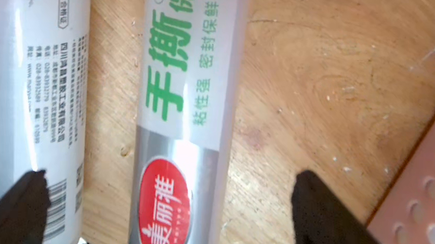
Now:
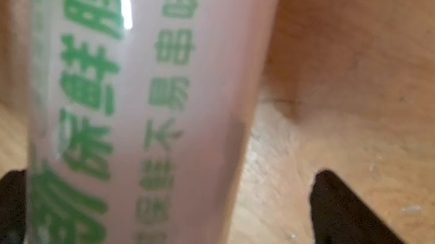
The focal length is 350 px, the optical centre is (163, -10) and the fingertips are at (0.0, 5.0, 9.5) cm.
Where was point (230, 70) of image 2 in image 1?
out of view
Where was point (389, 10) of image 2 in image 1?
out of view
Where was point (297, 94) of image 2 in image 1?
[275, 16]
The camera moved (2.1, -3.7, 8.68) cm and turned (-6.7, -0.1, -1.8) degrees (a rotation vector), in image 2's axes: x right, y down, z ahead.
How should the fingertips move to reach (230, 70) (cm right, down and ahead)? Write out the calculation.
In image 1: out of view, so can't triangulate
Estimated depth ≈ 5.6 cm
Right of the camera = (x - centre x) · depth / focal length = (230 - 163) · 5.6 / 350 = 1.1 cm
Down from the camera = (y - centre y) · depth / focal length = (70 - (-10)) · 5.6 / 350 = 1.3 cm
Offset = (right, down, depth) - fingertips = (1.1, 1.3, 5.6) - (0.0, 5.0, 9.5) = (1.1, -3.7, -3.9) cm
Is that point where the fingertips would close? no
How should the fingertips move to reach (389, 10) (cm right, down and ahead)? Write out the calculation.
In image 1: out of view, so can't triangulate
Estimated depth ≈ 10.0 cm
Right of the camera = (x - centre x) · depth / focal length = (389 - 163) · 10.0 / 350 = 6.5 cm
Down from the camera = (y - centre y) · depth / focal length = (10 - (-10)) · 10.0 / 350 = 0.6 cm
Offset = (right, down, depth) - fingertips = (6.5, 0.6, 10.0) - (0.0, 5.0, 9.5) = (6.5, -4.4, 0.5) cm
Is that point where the fingertips would close? no
